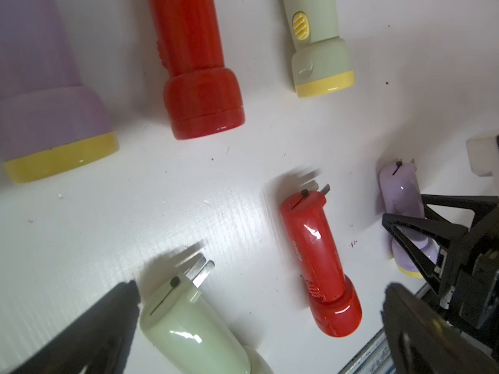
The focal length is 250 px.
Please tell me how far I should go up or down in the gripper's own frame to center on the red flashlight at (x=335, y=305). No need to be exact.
Down 0.12 metres.
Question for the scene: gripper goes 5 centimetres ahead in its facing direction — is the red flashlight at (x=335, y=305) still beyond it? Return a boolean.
True
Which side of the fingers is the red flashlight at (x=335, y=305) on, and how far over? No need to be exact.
Right 0.06 metres.
